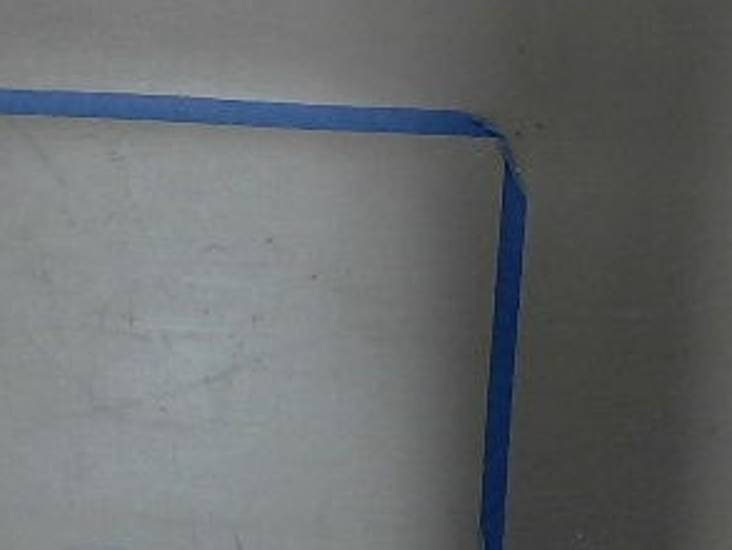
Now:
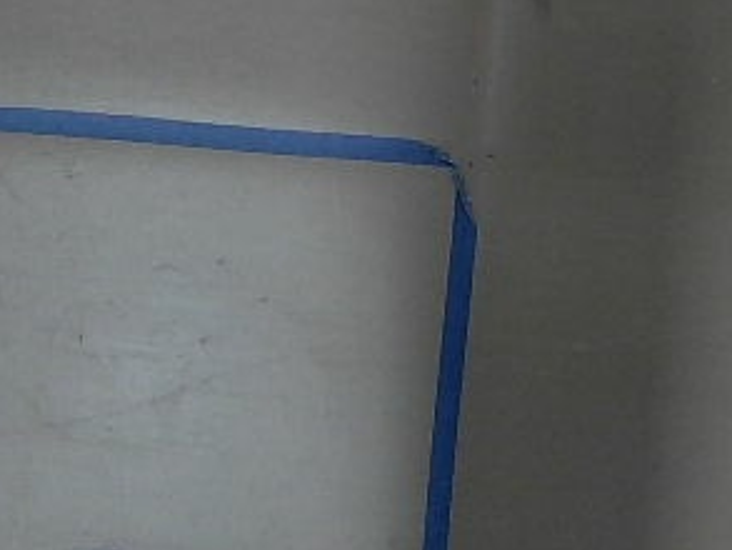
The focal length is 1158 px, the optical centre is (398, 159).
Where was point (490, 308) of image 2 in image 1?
[542, 279]
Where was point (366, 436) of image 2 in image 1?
[419, 410]
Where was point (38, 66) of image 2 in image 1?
[79, 48]
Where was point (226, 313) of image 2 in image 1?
[275, 292]
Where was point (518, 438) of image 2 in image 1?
[572, 408]
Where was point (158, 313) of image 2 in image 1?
[208, 294]
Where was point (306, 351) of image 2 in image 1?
[357, 327]
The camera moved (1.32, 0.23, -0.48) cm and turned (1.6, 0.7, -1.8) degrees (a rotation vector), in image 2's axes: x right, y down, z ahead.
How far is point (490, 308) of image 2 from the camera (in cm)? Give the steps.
Match in image 1: (542, 279)
Lens distortion: small
Corrected for the turn = (542, 279) rotated by (-1.6, -0.7, 1.8) degrees = (524, 316)
Shift in x = 524 - 490 = 34 px
Pixels from centre = 524 - 398 = 126 px
Depth = (focal length * move right - pixels from centre * move ahead) / shift = (1158 * 1.32 - 126 * (-0.48)) / 34 = (1528.56 - (-60.48)) / 34 = 1589.04 / 34 = 46.7 cm
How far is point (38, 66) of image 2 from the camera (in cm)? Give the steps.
Match in image 1: (79, 48)
Lens distortion: small
Corrected for the turn = (79, 48) rotated by (-1.6, -0.7, 1.8) degrees = (68, 70)
Shift in x = 68 - 38 = 30 px
Pixels from centre = 68 - 398 = -330 px
Depth = (focal length * move right - pixels from centre * move ahead) / shift = (1158 * 1.32 - (-330) * (-0.48)) / 30 = (1528.56 - 158.4) / 30 = 1370.16 / 30 = 45.7 cm
